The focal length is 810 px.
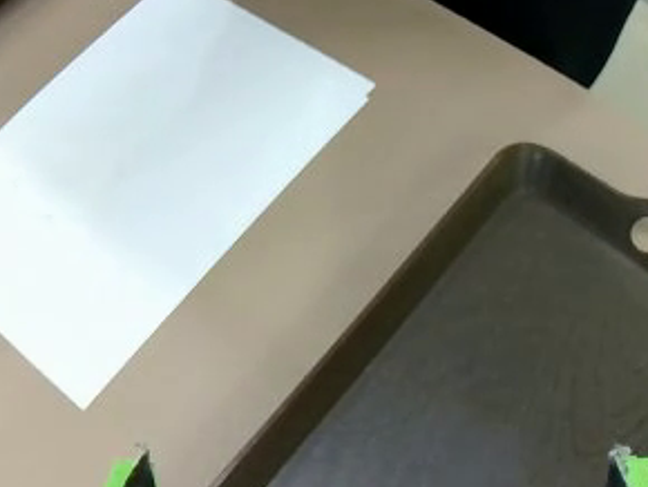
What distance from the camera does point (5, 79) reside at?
1.828 feet

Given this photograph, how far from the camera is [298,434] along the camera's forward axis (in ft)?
1.436

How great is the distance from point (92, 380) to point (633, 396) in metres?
0.308

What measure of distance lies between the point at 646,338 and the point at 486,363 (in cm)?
9.7

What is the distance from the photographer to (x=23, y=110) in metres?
0.542

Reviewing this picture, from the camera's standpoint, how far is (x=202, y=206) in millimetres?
493

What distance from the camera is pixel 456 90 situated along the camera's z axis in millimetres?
531

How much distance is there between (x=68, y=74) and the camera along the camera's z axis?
55.4cm

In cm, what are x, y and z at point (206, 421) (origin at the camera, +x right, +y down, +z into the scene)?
(-6.6, 9.9, 44.4)

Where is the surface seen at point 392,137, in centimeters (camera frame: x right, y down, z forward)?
(4.3, -6.8, 51.9)

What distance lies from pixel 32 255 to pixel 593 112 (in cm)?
37.5

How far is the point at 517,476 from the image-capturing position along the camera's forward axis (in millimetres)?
418

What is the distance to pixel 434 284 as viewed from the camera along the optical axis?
471 millimetres

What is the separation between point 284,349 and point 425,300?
86mm

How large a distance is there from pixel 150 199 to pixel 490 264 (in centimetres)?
21.2

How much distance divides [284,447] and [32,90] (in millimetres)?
310

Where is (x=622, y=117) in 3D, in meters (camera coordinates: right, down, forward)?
(0.198, -0.084, 0.513)

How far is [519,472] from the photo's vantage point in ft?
1.377
